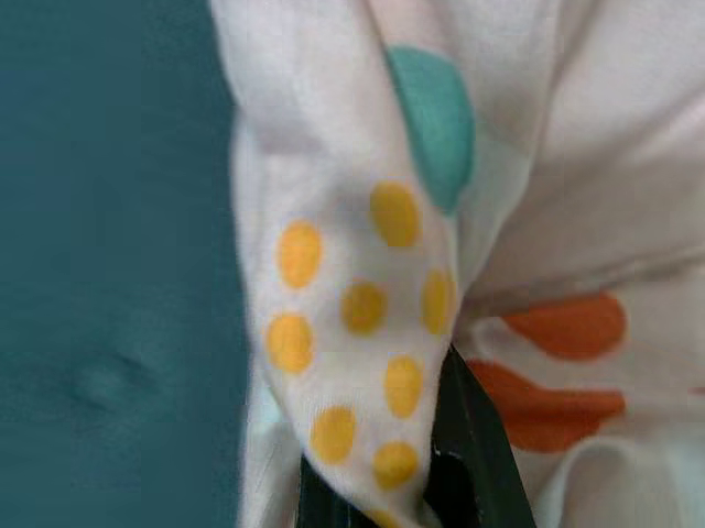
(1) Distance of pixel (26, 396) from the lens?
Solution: From the viewpoint of this photo, pixel (26, 396) is 15.0cm away.
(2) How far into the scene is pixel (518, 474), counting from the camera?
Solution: Pixel (518, 474) lies at roughly 6.4cm from the camera.
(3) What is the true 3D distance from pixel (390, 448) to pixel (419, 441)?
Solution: Pixel (419, 441) lies at a distance from pixel (390, 448) of about 0.5cm.
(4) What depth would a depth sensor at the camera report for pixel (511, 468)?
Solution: Pixel (511, 468) lies at roughly 6.5cm from the camera.
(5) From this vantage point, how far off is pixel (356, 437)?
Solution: The distance between the camera and pixel (356, 437) comes out to 6.1cm.
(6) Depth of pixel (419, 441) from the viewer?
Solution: The image puts pixel (419, 441) at a depth of 6.4cm.
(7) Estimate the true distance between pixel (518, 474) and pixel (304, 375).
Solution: A straight line from pixel (518, 474) to pixel (304, 375) would be 3.4cm long.
